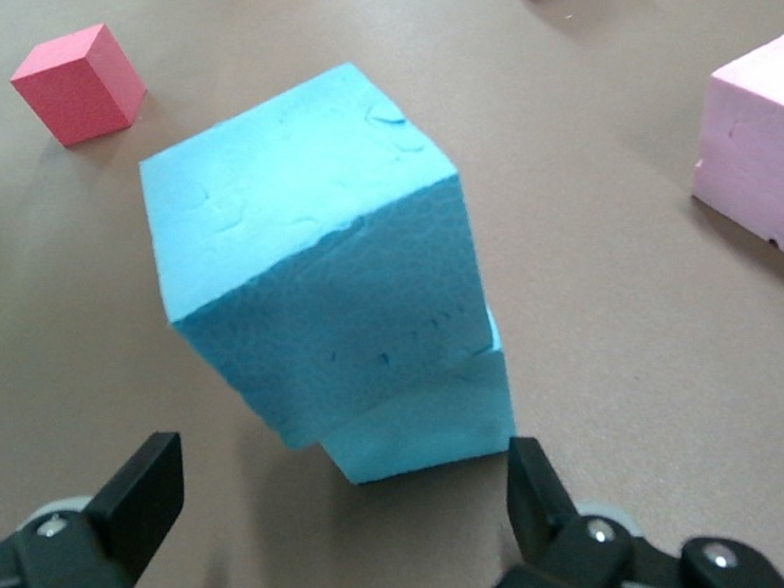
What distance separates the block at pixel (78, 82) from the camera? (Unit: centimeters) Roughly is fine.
40
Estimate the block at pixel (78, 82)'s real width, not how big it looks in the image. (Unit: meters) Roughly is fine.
0.08
